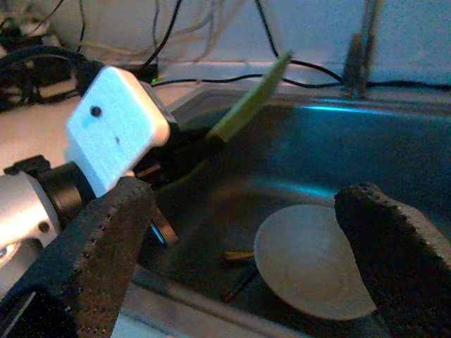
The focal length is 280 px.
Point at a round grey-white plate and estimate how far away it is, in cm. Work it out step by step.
Pixel: (310, 264)
Edge pixels: (283, 208), (330, 320)
Apparent size = sqrt((330 - 283)^2 + (320 - 208)^2) = 121 px
Actual size ≈ 15.2 cm
Distance = focal length * actual size / apparent size = 280 * 15.2 / 121 = 35.2 cm
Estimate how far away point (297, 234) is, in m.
0.391
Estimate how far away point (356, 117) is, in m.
0.418
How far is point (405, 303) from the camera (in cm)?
6.9
